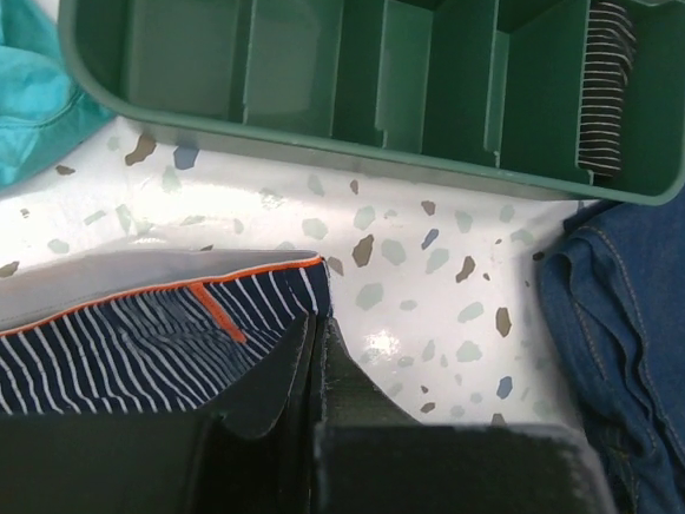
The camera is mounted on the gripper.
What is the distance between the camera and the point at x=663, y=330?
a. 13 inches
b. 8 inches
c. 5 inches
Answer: a
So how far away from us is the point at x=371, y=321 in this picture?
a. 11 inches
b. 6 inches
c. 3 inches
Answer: a
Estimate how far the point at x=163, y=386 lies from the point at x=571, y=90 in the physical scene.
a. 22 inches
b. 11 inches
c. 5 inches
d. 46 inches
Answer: b
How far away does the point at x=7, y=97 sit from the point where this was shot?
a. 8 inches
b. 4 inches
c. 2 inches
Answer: a
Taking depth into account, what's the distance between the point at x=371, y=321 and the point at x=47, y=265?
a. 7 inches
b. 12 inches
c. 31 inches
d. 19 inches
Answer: a
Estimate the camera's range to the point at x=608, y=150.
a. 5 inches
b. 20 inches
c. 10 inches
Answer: c
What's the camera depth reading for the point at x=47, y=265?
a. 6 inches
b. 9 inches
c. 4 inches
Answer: b
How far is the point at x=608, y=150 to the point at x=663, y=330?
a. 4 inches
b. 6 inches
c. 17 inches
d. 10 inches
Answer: b
